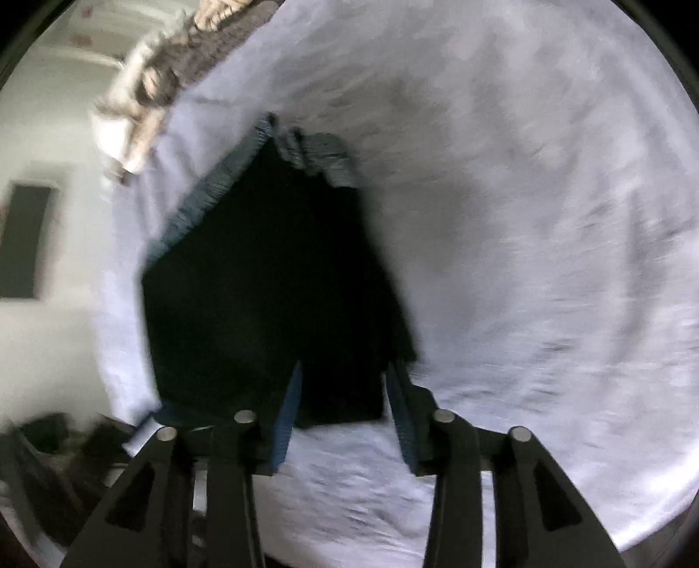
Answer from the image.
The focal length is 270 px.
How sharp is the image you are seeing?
Soft and somewhat blurry
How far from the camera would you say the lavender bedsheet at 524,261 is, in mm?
106
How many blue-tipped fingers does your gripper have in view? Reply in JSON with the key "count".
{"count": 2}
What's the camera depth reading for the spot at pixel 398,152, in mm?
141
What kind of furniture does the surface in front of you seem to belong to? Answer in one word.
Bed
